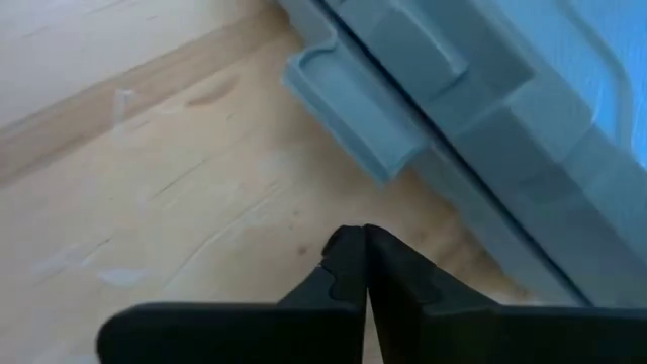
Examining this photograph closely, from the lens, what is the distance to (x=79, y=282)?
0.086 meters

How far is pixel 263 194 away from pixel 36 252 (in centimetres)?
6.1

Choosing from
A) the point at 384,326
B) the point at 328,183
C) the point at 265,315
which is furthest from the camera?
the point at 328,183

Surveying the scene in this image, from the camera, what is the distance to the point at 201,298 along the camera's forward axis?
9.1cm

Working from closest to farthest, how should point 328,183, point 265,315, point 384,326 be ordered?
point 265,315
point 384,326
point 328,183

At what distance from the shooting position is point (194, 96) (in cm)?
10.2

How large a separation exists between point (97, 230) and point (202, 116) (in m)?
0.043

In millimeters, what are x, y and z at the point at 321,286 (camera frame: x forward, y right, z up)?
(65, -1, -20)

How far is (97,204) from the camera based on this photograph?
0.091 m

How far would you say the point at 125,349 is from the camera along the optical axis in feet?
0.121

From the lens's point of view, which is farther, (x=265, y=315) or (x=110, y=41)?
(x=110, y=41)

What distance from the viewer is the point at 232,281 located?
0.308 ft

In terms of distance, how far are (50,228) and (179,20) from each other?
0.238ft

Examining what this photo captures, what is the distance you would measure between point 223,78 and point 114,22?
37 mm

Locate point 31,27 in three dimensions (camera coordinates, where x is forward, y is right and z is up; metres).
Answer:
(0.096, -0.087, 0.047)

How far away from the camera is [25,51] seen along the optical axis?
0.094 meters

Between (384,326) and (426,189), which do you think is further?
(426,189)

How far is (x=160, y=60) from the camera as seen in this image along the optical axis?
102mm

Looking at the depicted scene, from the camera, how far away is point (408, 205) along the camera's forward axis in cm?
11.2

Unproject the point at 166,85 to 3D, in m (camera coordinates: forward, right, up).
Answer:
(0.101, -0.049, 0.031)

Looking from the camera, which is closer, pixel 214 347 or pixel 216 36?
pixel 214 347
